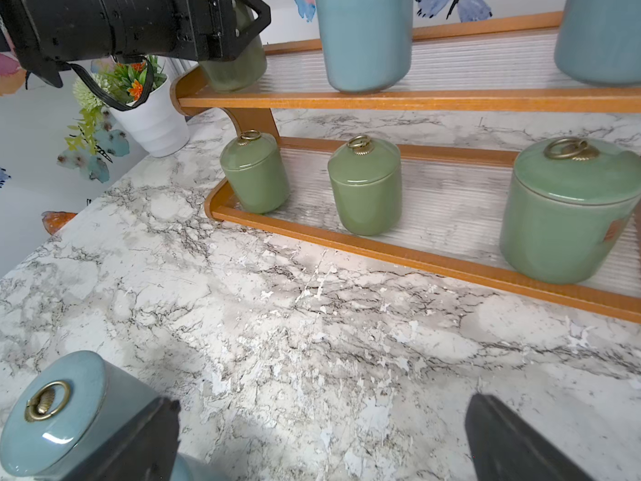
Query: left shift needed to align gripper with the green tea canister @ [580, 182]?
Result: No.
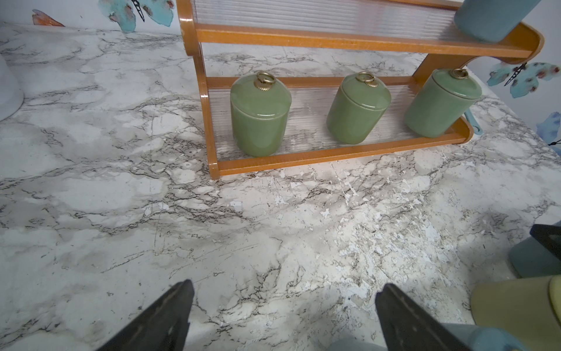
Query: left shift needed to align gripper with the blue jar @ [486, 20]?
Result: No.
